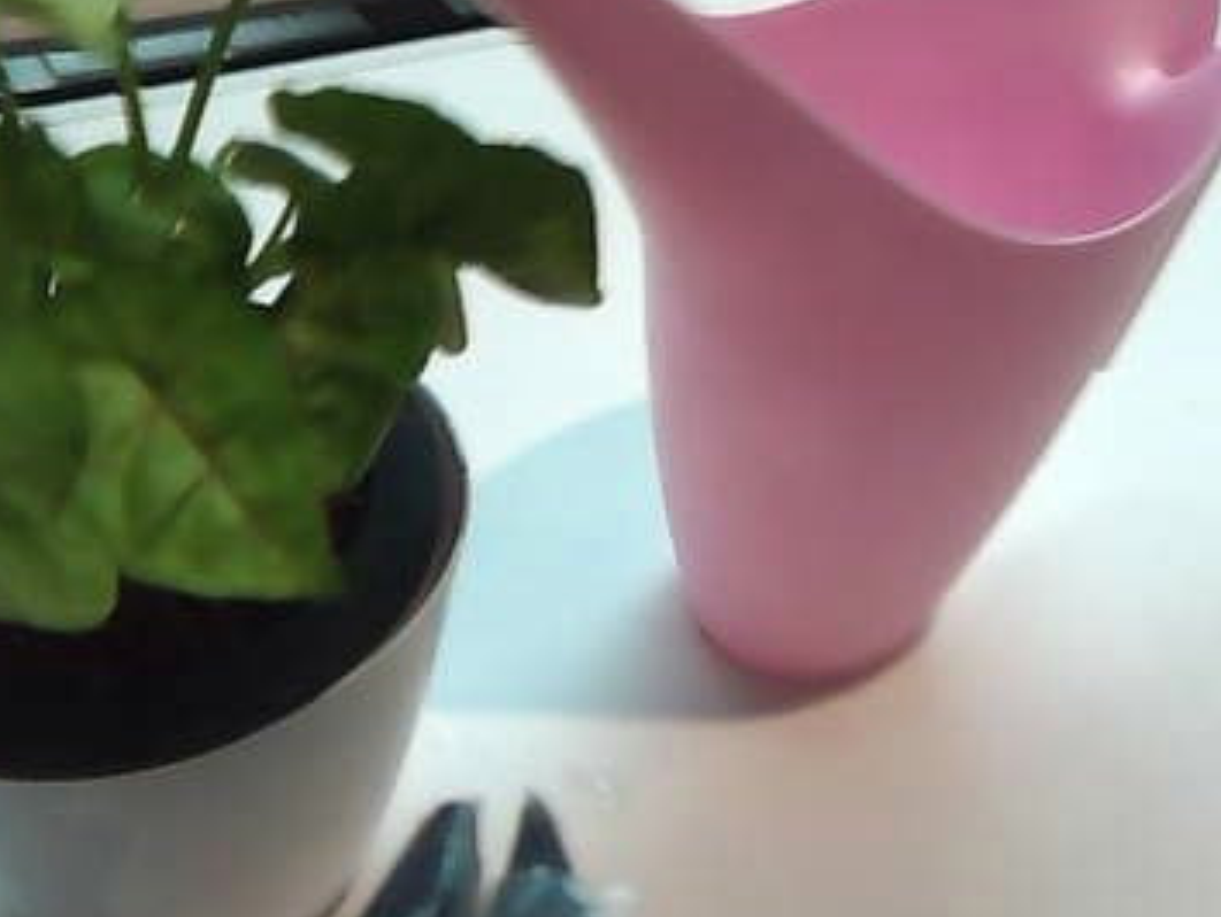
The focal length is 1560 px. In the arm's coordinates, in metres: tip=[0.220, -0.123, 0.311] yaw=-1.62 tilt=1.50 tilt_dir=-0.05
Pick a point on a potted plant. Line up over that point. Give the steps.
Potted plant: pixel (118, 546)
Where the gripper would land: below the image
Error right in the image ≈ -0.062 m
Error up in the image ≈ 0.110 m
Image right, in the arm's axes = (cos(yaw), sin(yaw)) = (cos(-1.62), sin(-1.62)) = (-0.049, -0.999)
Image up, in the arm's axes = (-sin(yaw), cos(yaw)) = (0.999, -0.049)
Move = error right × image right + error up × image up = -0.062 × (-0.049, -0.999) + 0.110 × (0.999, -0.049) = (0.113, 0.057) m
Goal = tip + move = (0.220, -0.123) + (0.113, 0.057) = (0.333, -0.066) m
Length of the move = √(0.113² + 0.057²) = 0.127 m
Lined up to begin with (within 0.02 m)? 0.127 ≥ 0.02, so no
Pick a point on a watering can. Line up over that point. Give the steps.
Watering can: pixel (877, 308)
Where the gripper would land: below the image
Error right in the image ≈ 0.064 m
Error up in the image ≈ 0.207 m
Image right, in the arm's axes = (cos(yaw), sin(yaw)) = (cos(-1.62), sin(-1.62)) = (-0.049, -0.999)
Image up, in the arm's axes = (-sin(yaw), cos(yaw)) = (0.999, -0.049)
Move = error right × image right + error up × image up = 0.064 × (-0.049, -0.999) + 0.207 × (0.999, -0.049) = (0.204, -0.074) m
Goal = tip + move = (0.220, -0.123) + (0.204, -0.074) = (0.424, -0.197) m
Length of the move = √(0.204² + (-0.074)²) = 0.217 m
Lined up to begin with (within 0.02 m)? 0.217 ≥ 0.02, so no
